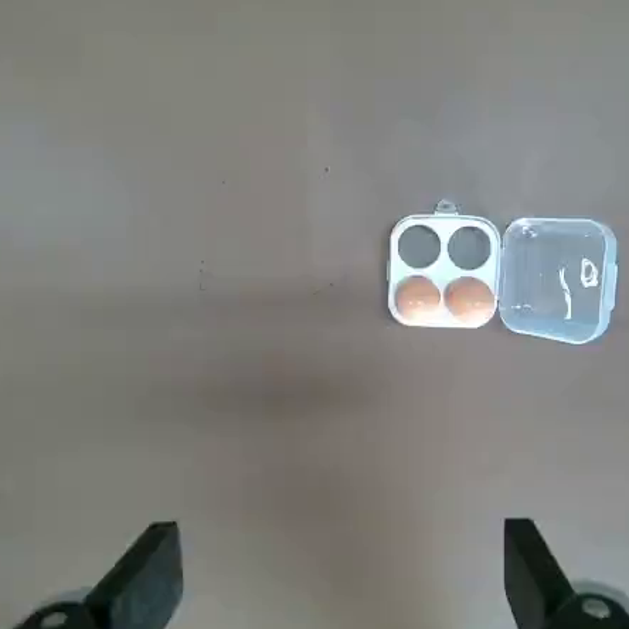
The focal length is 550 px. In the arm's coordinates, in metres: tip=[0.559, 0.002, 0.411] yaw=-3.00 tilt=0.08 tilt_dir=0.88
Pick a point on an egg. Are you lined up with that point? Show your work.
Egg: at (468, 296)
Going straight down, the gripper lands at: (393, 320)
Gap right in the image ≈ 0.069 m
Gap up in the image ≈ 0.023 m
Image right, in the arm's axes = (cos(yaw), sin(yaw)) = (cos(-3.00), sin(-3.00)) = (-0.990, -0.141)
Image up, in the arm's axes = (-sin(yaw), cos(yaw)) = (0.141, -0.990)
Move = gap right · image right + gap up · image up = 0.069 · (-0.990, -0.141) + 0.023 · (0.141, -0.990) = (-0.065, -0.032) m
Goal = tip + move = (0.559, 0.002) + (-0.065, -0.032) = (0.494, -0.030) m
Distance to move = √((-0.065)² + (-0.032)²) = 0.072 m
Lined up (within 0.02 m)? 0.072 ≥ 0.02, so no
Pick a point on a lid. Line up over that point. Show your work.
Lid: at (560, 261)
Going straight down, the gripper lands at: (393, 320)
Gap right in the image ≈ 0.151 m
Gap up in the image ≈ 0.056 m
Image right, in the arm's axes = (cos(yaw), sin(yaw)) = (cos(-3.00), sin(-3.00)) = (-0.990, -0.141)
Image up, in the arm's axes = (-sin(yaw), cos(yaw)) = (0.141, -0.990)
Move = gap right · image right + gap up · image up = 0.151 · (-0.990, -0.141) + 0.056 · (0.141, -0.990) = (-0.142, -0.077) m
Goal = tip + move = (0.559, 0.002) + (-0.142, -0.077) = (0.417, -0.075) m
Distance to move = √((-0.142)² + (-0.077)²) = 0.162 m
Lined up before moving (within 0.02 m)? 0.162 ≥ 0.02, so no
